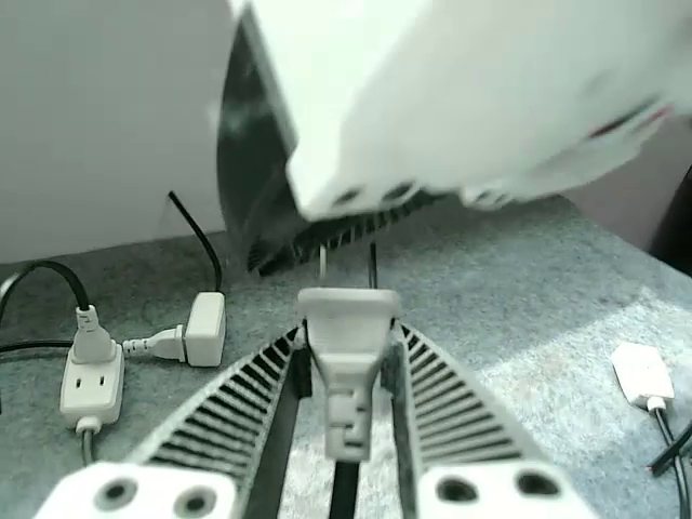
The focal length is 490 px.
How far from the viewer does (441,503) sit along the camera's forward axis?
0.070 m

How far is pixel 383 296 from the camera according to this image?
0.423 feet

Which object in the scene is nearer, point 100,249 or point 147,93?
point 147,93

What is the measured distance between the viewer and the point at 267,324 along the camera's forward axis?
0.375 m

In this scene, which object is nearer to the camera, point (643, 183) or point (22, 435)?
point (22, 435)

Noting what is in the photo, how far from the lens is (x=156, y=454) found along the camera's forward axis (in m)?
0.081

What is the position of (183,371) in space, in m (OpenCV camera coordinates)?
(-0.106, 0.073, 0.318)

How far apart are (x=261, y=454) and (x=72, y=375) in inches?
9.69

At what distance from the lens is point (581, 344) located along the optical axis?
0.423 m

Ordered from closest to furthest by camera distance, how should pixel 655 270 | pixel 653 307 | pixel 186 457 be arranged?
1. pixel 186 457
2. pixel 653 307
3. pixel 655 270

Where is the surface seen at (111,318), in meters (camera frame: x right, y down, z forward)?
(-0.169, 0.042, 0.353)

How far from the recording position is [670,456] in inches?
12.74

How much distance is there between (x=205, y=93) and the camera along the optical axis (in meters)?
0.403

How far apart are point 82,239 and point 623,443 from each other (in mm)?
442

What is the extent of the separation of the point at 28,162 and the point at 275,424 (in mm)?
361

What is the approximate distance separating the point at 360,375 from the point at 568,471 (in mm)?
255

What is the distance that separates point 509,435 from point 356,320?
51 millimetres

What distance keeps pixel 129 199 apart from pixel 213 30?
155 millimetres

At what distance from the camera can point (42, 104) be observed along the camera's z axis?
0.346 meters

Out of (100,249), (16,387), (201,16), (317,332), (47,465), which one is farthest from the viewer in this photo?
(100,249)

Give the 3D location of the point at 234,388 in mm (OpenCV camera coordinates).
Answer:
(-23, 26, 100)

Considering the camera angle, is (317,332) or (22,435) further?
(22,435)

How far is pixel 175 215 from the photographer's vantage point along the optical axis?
0.447 metres
